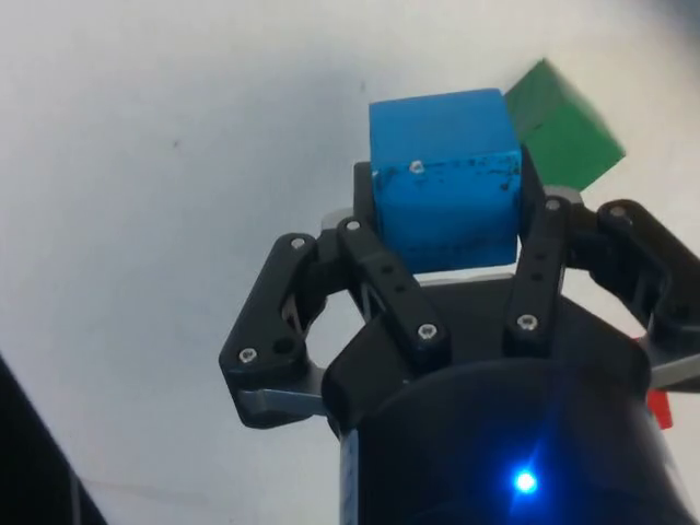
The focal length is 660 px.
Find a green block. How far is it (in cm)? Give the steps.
Location: (570, 142)
Edge pixels: (517, 84), (595, 178)
Span in the image = √((595 − 517)² + (178 − 84)²) = 122 px
Real span ≈ 6.7 cm
Depth = focal length × real span / span in the image = 660 × 6.7 / 122 = 36.2 cm
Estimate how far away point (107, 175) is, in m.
0.40
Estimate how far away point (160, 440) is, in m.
0.57
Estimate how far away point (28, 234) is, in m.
0.43
